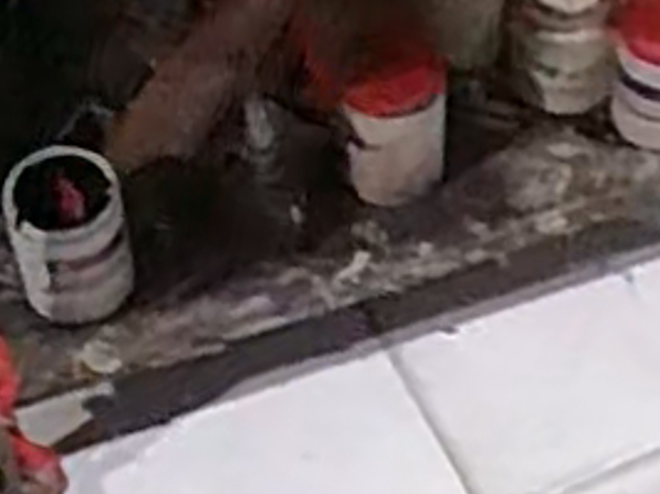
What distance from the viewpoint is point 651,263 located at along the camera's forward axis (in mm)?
1704

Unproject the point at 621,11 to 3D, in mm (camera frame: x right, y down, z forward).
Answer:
(279, -226, 1484)

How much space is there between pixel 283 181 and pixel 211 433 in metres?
0.286

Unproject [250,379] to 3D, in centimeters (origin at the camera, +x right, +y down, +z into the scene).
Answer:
(-8.1, 13.5, 159.3)

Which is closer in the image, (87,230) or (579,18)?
(87,230)

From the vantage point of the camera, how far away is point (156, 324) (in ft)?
4.747

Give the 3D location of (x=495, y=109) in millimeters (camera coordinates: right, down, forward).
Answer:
(175, -145, 1638)

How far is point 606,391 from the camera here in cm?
159.0

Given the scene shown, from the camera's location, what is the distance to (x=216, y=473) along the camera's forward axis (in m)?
1.573

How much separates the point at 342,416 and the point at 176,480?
0.589 feet

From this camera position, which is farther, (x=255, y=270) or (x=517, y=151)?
(x=517, y=151)

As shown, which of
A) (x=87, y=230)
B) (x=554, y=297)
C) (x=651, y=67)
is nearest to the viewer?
(x=87, y=230)

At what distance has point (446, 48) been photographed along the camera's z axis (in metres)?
1.622

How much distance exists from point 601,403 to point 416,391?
0.616 feet

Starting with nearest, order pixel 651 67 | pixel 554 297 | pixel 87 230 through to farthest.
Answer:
pixel 87 230, pixel 651 67, pixel 554 297

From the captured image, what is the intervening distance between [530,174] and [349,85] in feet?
0.777

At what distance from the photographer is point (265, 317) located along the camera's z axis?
1494 mm

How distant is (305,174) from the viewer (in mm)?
1518

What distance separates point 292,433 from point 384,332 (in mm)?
152

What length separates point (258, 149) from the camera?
145.9 centimetres

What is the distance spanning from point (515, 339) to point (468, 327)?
2.01 inches

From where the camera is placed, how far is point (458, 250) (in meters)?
1.515

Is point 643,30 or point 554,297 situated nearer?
point 643,30
